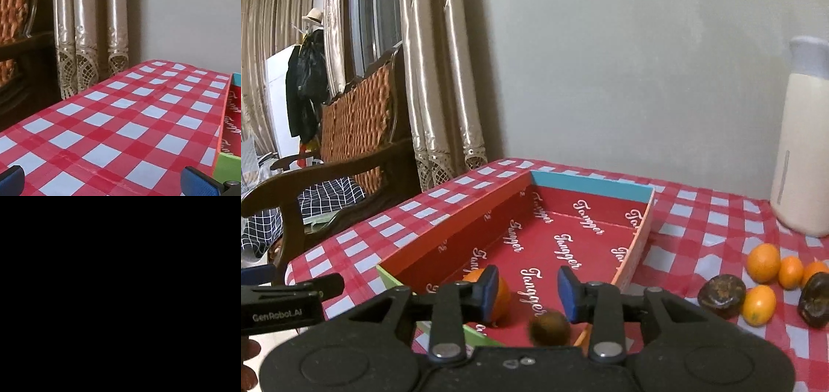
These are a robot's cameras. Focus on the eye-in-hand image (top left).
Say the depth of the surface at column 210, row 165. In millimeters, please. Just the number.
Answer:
237
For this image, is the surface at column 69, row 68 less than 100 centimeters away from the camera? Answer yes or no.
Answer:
yes
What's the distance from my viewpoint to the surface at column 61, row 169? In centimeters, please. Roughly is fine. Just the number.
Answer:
23
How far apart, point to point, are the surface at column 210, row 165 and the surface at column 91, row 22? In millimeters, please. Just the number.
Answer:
491
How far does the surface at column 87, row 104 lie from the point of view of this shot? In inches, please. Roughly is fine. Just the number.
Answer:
15
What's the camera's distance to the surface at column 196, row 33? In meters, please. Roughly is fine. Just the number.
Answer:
0.60
